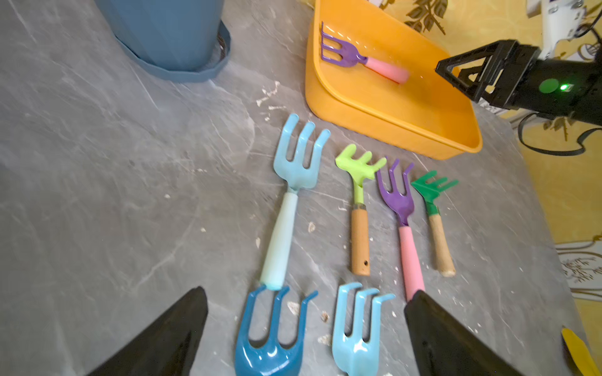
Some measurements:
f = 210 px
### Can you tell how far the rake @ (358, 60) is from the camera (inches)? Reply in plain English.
The rake @ (358, 60) lies at roughly 16.3 in from the camera.

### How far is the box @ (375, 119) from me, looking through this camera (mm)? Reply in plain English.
Relative to the camera, the box @ (375, 119) sits at a depth of 308 mm.

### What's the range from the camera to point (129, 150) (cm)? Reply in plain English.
Along the camera's viewing axis, point (129, 150) is 22.2 cm out.

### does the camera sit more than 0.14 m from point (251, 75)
Yep.

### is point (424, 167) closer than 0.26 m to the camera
Nope.

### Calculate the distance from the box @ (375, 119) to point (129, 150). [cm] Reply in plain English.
The 3D distance between the box @ (375, 119) and point (129, 150) comes to 30.7 cm.

